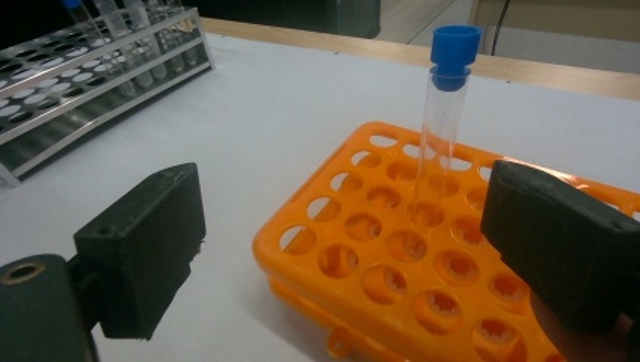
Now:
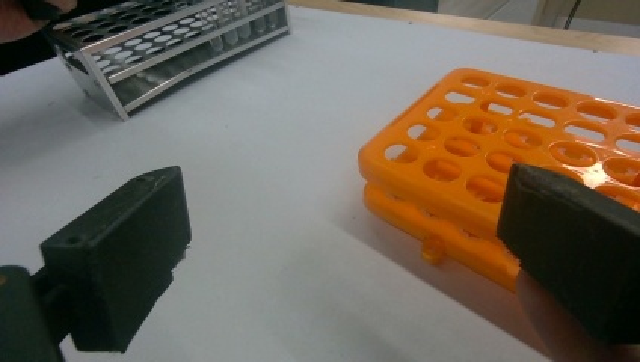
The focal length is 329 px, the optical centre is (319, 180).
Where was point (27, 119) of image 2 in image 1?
out of view
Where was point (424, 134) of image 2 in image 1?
[325, 212]
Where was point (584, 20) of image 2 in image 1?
[514, 30]
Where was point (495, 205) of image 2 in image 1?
[390, 308]
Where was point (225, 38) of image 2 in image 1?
[137, 81]
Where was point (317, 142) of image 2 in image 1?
[232, 203]
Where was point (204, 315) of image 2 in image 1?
out of view
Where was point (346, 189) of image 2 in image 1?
hidden
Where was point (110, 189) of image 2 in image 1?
out of view
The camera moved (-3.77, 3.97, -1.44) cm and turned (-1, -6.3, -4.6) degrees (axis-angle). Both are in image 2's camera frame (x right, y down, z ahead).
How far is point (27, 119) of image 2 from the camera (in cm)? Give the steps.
Match in image 1: out of view, so can't triangulate
Estimated depth ≈ 34.7 cm
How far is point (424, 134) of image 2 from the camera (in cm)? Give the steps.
Match in image 1: (325, 212)
Lens distortion: small
Without the rotation = (325, 212) rotated by (1, 6.3, 4.6) degrees = (359, 208)
Parallax in y = 208 - 134 = 74 px
Pixels from centre = 208 - 180 = 28 px
Depth = (focal length × move down - pixels from centre × move ahead) / parallax = (329 × 3.97 - 28 × (-1.44)) / 74 = (1306.13 - (-40.32)) / 74 = 1346.45 / 74 = 18.2 cm
